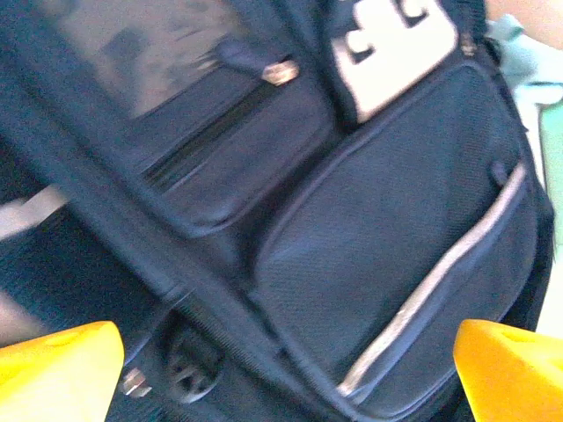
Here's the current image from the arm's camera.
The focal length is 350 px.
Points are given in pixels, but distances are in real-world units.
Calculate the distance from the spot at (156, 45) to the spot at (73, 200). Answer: 3.1 inches.
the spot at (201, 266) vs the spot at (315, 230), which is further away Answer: The spot at (315, 230).
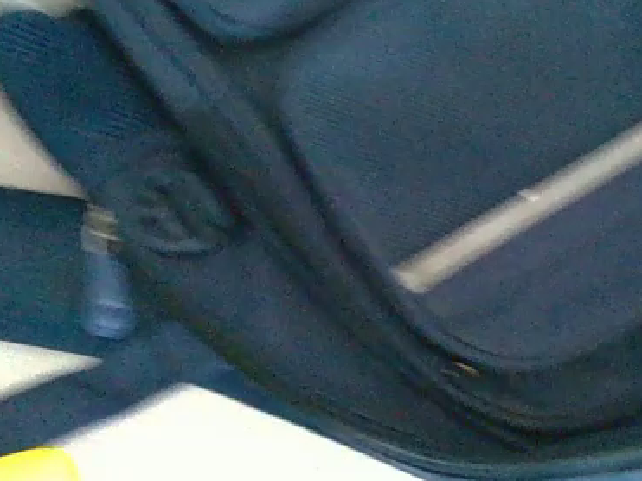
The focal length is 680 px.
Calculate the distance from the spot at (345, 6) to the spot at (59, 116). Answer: 4.3 inches.
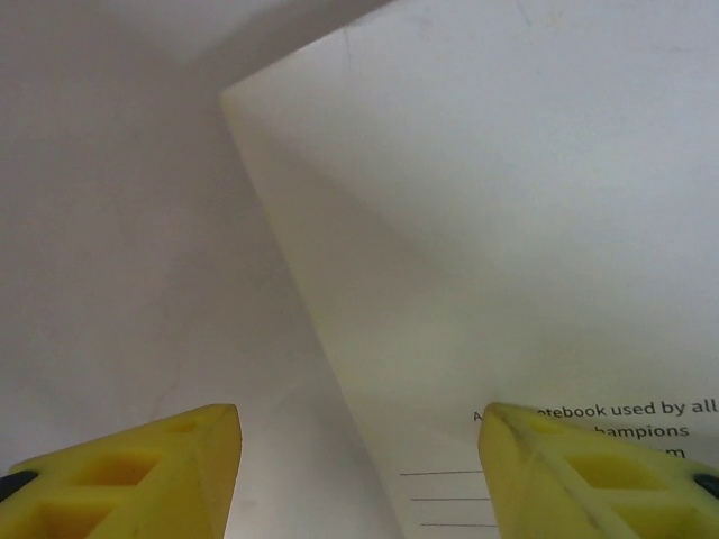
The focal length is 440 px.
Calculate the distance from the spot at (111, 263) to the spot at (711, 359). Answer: 5.1 inches.
